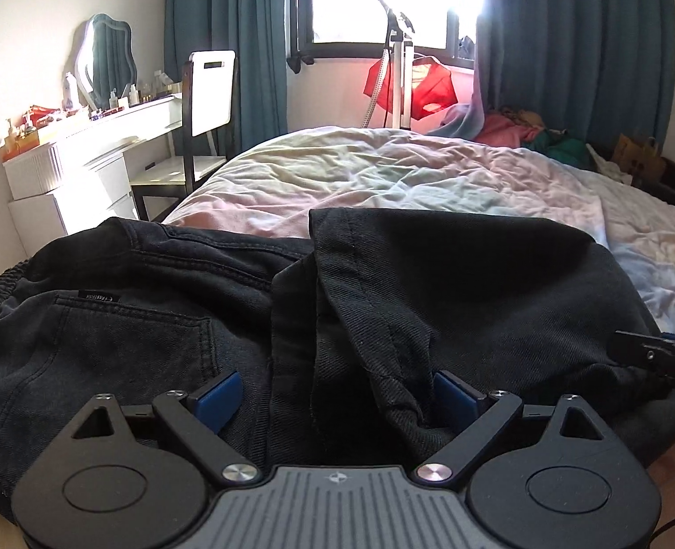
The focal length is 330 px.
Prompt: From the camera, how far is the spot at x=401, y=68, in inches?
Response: About 42.1in.

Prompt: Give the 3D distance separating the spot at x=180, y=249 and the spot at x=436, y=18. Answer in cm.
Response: About 194.2cm.

